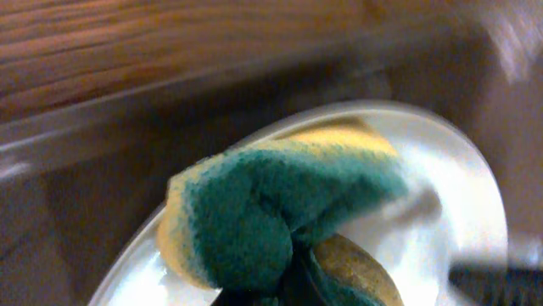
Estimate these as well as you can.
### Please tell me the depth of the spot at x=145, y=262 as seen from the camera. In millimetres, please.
90 mm.

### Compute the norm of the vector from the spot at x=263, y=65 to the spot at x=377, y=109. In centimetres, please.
5.5 cm.

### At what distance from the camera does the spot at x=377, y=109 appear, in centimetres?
11.9 cm.

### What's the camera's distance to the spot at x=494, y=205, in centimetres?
15.1 cm.

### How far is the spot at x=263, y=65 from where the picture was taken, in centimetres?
9.6 cm.

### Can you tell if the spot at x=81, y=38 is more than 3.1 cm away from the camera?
Yes.

